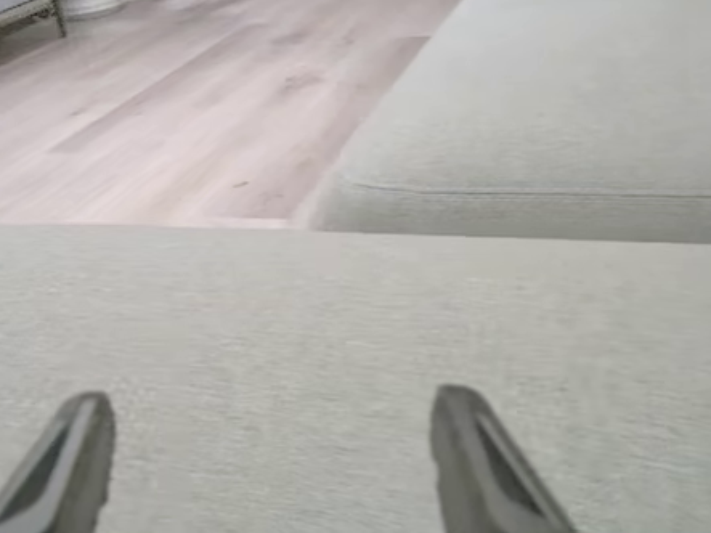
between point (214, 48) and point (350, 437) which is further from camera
point (214, 48)
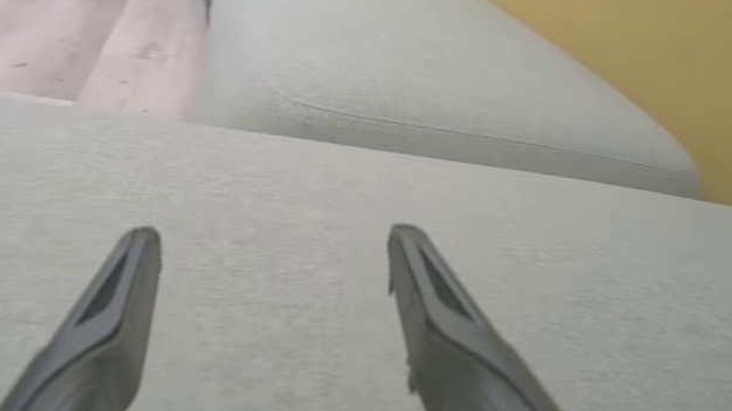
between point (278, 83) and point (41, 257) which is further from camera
point (278, 83)
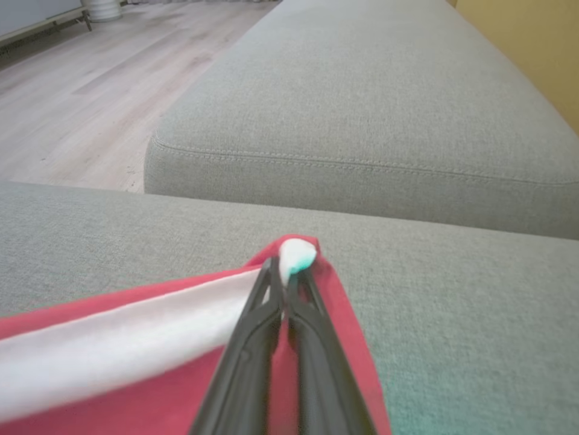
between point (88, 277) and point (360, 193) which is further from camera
point (360, 193)
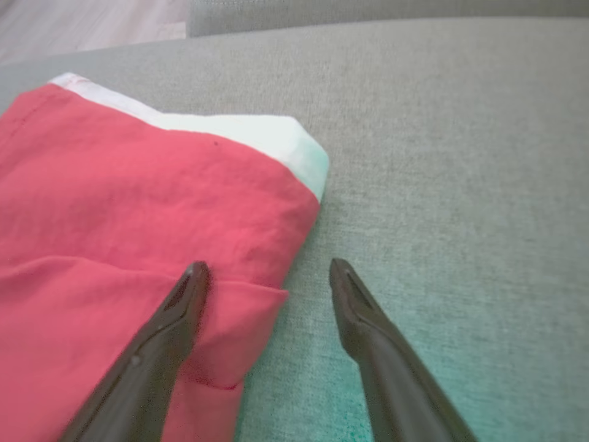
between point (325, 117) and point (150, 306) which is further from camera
point (325, 117)
